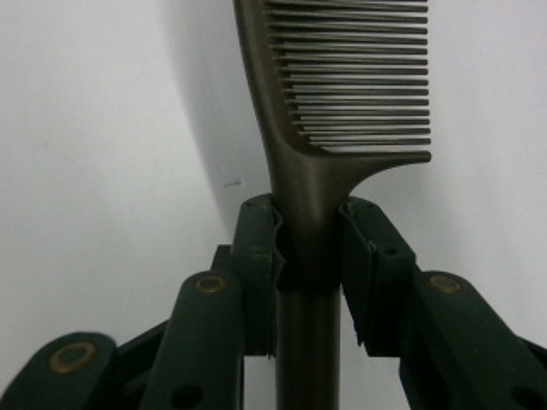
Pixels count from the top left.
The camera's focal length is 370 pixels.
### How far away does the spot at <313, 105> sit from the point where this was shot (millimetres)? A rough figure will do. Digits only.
80

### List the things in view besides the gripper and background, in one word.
Comb

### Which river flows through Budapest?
The Danube

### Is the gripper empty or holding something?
Holding something

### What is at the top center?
A dark comb

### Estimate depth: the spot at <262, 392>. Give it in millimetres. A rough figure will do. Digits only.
129

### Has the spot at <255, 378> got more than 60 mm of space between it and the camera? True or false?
true

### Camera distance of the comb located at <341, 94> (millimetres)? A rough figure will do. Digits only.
80

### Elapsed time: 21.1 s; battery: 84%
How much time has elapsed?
21.1 seconds have elapsed.

